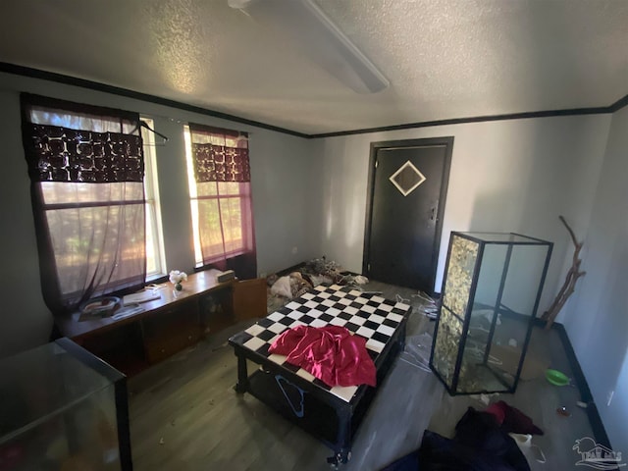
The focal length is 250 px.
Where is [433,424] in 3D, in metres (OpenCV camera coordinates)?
(0.75, 1.18, 1.56)

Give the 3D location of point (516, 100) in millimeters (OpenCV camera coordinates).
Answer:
(1737, -1157, 2139)

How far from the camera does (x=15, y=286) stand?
163 centimetres

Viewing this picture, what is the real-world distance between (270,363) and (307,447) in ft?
1.62

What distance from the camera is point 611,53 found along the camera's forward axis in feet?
4.28

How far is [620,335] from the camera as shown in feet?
4.84

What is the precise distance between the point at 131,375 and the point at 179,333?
0.40 metres

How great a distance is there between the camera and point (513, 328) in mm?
2486

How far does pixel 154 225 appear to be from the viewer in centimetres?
235

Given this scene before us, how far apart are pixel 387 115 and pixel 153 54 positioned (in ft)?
7.03

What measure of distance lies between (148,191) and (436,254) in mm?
3267

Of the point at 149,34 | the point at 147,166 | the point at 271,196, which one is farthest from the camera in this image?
the point at 271,196

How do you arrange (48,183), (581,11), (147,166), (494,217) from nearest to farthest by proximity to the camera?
(581,11), (48,183), (147,166), (494,217)

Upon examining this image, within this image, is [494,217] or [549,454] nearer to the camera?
[549,454]

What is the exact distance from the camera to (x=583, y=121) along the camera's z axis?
7.61 feet

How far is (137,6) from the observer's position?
102 centimetres

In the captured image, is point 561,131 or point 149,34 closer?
point 149,34

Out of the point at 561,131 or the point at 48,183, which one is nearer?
the point at 48,183

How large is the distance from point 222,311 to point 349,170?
257 centimetres

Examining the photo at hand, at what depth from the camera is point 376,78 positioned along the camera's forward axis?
1638 millimetres

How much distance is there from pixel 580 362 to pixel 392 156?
2.69 metres

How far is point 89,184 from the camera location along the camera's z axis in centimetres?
185

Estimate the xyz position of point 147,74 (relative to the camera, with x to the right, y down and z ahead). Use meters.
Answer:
(-1.12, -1.08, 1.68)
